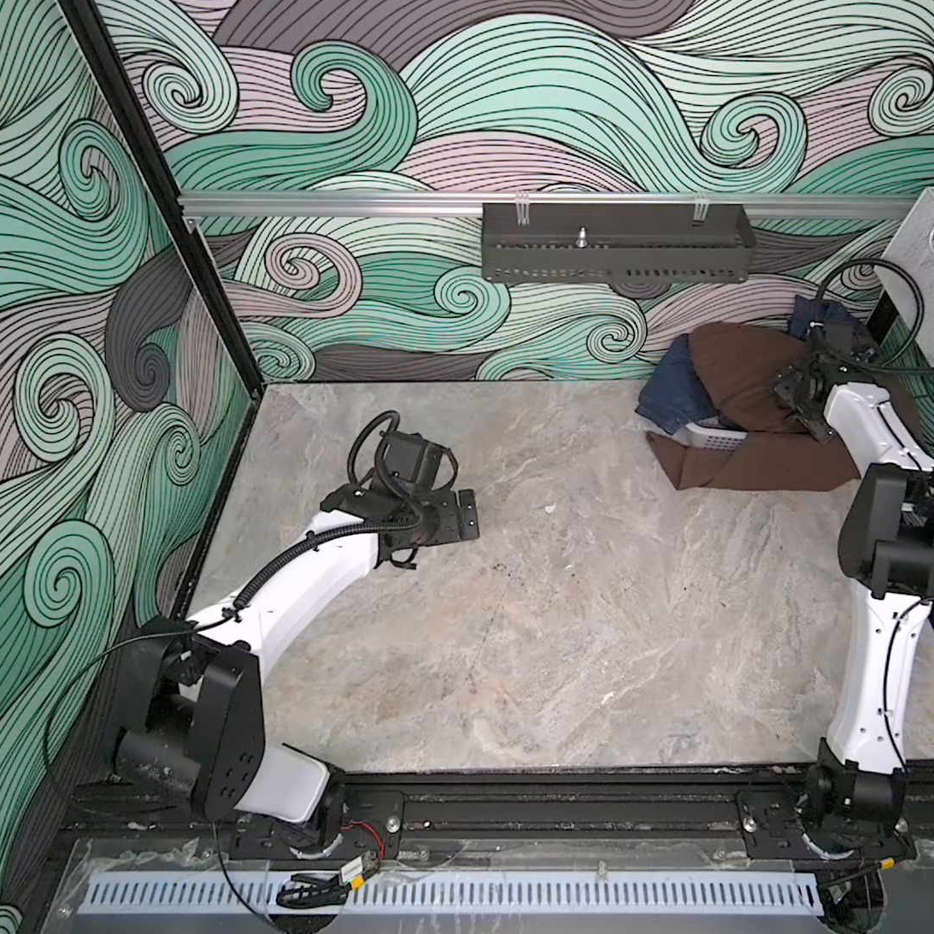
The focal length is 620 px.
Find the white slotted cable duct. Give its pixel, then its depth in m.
(100, 894), 0.708 m
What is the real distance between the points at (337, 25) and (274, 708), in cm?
91.3
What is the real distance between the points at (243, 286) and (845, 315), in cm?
109.5
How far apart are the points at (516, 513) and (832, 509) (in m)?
0.537
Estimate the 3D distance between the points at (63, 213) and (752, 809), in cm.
111.1
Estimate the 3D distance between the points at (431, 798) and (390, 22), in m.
0.996
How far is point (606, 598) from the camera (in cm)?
95.2
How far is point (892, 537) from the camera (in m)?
0.626
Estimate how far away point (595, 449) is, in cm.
114.9
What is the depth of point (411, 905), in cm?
70.3
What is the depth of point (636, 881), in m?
0.721
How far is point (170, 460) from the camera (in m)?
0.995
